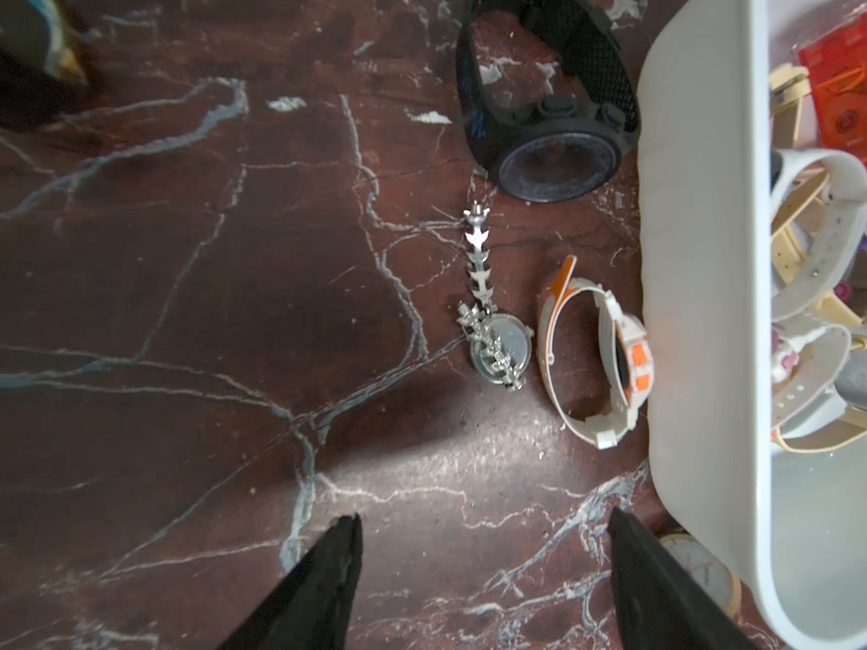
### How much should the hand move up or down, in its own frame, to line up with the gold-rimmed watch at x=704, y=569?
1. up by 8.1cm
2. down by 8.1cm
2. down by 8.1cm

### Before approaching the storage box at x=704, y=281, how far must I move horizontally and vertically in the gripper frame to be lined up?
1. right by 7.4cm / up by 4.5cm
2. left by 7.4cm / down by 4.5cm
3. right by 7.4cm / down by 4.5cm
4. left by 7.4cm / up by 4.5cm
1. right by 7.4cm / up by 4.5cm

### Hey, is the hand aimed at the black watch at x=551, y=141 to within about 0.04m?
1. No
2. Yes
1. No

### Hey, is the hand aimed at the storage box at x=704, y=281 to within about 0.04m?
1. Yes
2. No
2. No

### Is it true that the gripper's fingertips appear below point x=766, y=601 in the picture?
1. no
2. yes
1. no

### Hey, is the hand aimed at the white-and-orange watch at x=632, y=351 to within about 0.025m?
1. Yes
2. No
2. No

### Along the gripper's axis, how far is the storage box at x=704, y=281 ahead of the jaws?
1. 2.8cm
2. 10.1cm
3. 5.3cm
3. 5.3cm

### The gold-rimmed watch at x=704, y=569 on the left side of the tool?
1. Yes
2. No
2. No

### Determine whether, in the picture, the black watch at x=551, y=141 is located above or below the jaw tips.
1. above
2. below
1. above

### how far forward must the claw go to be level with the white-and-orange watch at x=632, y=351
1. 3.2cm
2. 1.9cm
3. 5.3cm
3. 5.3cm

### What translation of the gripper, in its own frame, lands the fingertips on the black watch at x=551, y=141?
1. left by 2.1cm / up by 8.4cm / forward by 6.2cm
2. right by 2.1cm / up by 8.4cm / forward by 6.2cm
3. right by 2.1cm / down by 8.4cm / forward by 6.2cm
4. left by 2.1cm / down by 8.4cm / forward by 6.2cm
2. right by 2.1cm / up by 8.4cm / forward by 6.2cm

